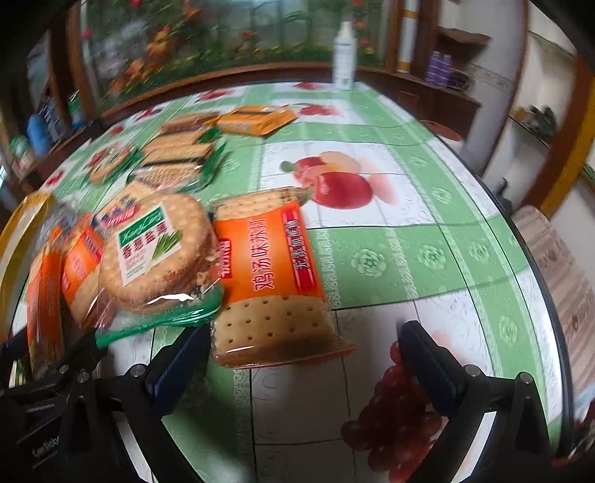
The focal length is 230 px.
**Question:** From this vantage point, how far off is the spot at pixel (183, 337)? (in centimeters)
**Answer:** 8 cm

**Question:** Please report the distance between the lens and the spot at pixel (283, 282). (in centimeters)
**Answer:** 10 cm

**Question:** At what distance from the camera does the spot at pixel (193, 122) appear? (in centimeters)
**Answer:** 23 cm

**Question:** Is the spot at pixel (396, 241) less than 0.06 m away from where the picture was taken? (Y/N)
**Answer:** N

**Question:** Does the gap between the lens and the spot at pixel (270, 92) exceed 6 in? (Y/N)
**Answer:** Y

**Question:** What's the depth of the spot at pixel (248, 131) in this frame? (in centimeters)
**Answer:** 23 cm

